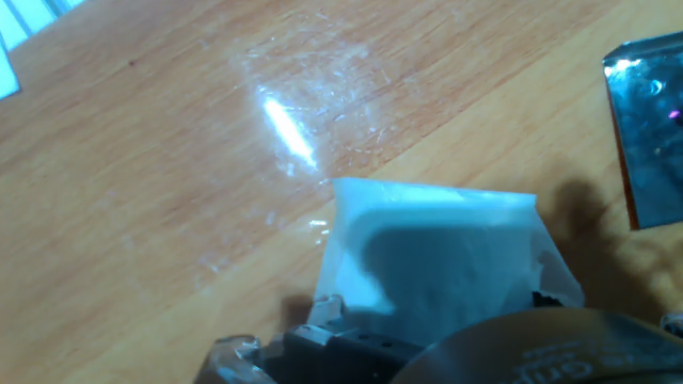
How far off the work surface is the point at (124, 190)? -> 0.0 cm
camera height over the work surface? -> 26.8 cm
